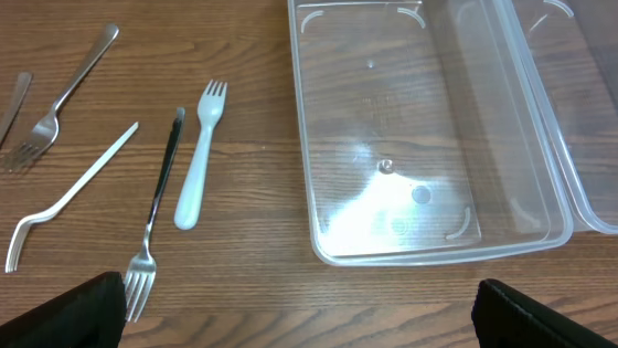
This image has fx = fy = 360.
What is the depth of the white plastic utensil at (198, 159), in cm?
37.2
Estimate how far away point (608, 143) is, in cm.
38.0
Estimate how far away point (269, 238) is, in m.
0.330
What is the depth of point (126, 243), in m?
0.322
